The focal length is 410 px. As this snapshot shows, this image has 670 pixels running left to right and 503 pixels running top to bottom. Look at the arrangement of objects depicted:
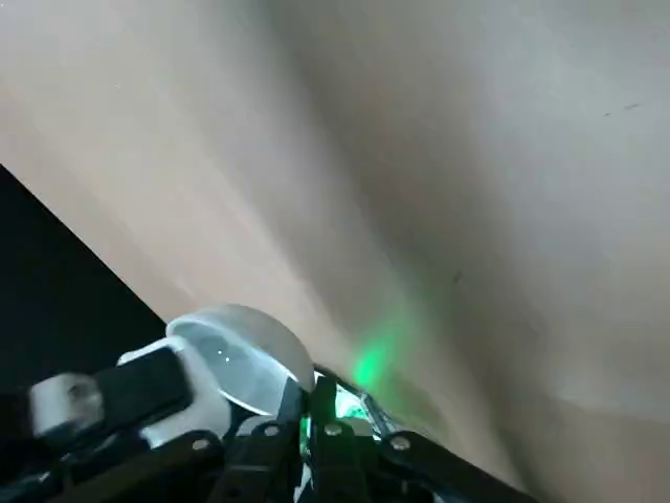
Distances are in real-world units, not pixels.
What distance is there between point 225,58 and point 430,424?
1.988ft

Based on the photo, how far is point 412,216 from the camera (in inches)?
14.21

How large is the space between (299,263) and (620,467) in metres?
0.444

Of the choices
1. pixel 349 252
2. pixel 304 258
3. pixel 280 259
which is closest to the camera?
pixel 349 252

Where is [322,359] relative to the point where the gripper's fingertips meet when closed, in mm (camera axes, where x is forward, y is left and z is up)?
(562, 15, -134)

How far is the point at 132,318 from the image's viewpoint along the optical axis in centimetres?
113.7

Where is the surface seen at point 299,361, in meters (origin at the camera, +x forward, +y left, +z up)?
(0.147, 0.013, -0.039)

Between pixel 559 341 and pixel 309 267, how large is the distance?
0.288 m

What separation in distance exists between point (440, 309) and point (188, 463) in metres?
0.370

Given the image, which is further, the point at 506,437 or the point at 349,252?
the point at 506,437

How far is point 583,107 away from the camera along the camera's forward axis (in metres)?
0.231

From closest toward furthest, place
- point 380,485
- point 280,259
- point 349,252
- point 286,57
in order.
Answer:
1. point 380,485
2. point 286,57
3. point 349,252
4. point 280,259

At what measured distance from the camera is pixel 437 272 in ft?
1.301

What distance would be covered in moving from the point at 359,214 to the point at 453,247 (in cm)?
9.5

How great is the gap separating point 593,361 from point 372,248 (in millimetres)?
229

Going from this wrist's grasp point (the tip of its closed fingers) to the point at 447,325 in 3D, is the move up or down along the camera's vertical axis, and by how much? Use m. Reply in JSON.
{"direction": "down", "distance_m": 0.025}

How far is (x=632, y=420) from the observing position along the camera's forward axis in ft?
1.295

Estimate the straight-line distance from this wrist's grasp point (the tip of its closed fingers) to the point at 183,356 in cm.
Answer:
5.6

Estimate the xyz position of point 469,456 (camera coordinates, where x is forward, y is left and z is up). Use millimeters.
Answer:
(675, -223, -340)

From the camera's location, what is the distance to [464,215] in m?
0.330

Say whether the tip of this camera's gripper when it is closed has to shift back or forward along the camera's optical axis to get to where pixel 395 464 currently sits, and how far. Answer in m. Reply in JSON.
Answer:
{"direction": "back", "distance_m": 0.059}

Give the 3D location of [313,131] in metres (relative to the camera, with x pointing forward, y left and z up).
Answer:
(0.353, 0.020, 0.106)

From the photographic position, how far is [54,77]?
522 mm

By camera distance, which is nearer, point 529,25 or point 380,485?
point 380,485

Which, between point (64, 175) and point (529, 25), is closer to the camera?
point (529, 25)

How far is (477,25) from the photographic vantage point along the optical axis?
231mm

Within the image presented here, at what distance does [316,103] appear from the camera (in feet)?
1.083
